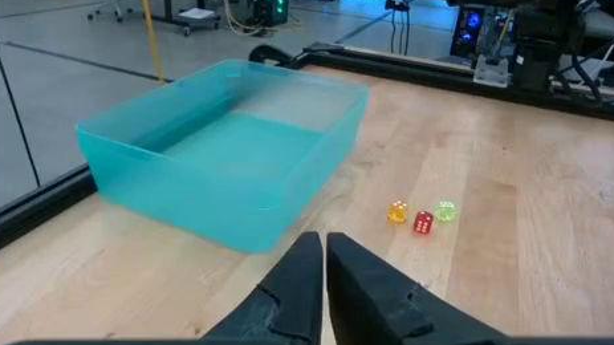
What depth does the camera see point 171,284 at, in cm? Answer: 28.5 cm
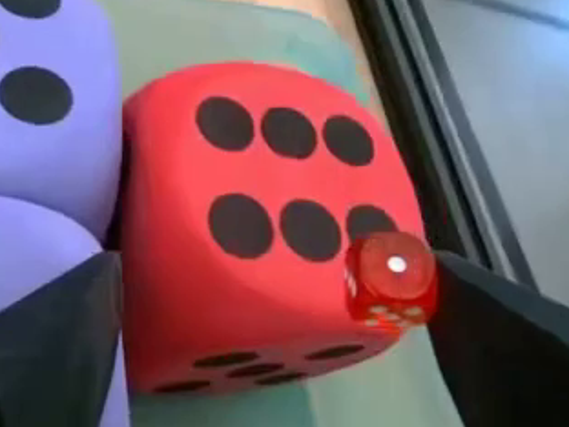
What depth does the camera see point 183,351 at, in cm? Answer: 14.9 cm
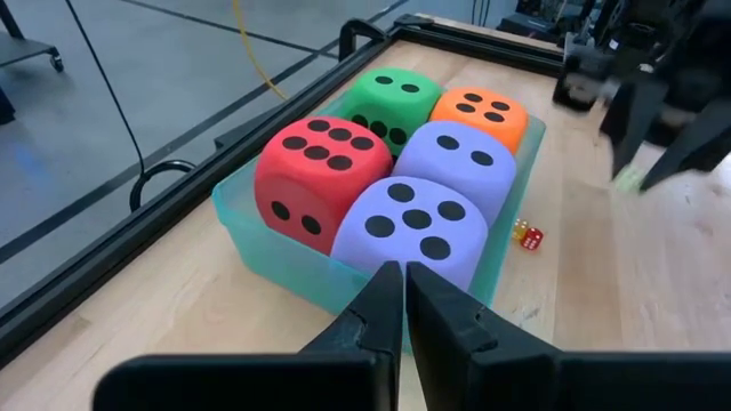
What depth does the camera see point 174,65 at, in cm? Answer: 232.2 cm
